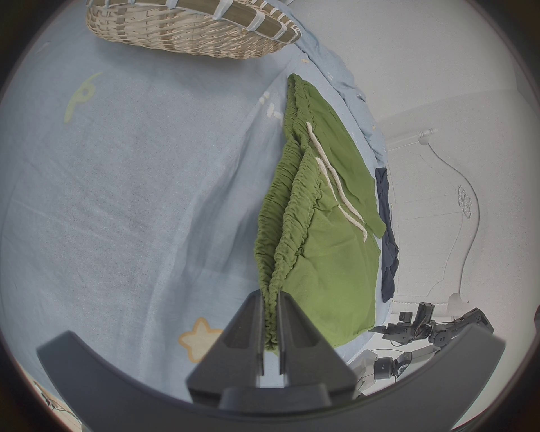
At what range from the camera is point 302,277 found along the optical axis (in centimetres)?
11.0

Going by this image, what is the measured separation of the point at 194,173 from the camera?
3.79 inches

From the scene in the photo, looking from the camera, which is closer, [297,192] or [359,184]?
[297,192]

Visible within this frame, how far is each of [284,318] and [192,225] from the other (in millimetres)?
80

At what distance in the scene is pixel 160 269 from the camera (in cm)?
7.5

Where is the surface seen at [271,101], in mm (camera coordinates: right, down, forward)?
(2, -150, 161)

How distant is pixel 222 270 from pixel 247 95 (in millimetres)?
181

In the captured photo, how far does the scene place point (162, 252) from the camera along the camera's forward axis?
3.04 inches

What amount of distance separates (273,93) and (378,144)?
2.665ft

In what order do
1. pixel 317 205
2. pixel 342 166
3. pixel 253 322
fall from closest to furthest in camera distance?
pixel 253 322 < pixel 317 205 < pixel 342 166

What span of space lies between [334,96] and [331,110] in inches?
10.83

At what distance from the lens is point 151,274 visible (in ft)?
0.231

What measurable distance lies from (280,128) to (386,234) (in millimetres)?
657

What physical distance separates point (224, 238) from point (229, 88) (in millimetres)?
153

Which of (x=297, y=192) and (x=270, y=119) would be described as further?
(x=270, y=119)

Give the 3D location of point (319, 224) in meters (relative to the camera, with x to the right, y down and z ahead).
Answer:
(0.041, 0.007, 0.118)

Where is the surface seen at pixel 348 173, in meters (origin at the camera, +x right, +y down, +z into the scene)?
(0.125, -0.068, 0.212)

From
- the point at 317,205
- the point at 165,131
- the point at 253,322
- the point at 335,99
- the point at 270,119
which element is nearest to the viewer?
the point at 253,322

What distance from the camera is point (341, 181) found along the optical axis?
0.664ft

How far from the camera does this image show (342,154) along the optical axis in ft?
0.639

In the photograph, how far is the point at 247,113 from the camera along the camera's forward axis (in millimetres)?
134

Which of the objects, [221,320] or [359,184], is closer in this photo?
[221,320]

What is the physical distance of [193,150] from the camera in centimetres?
9.7
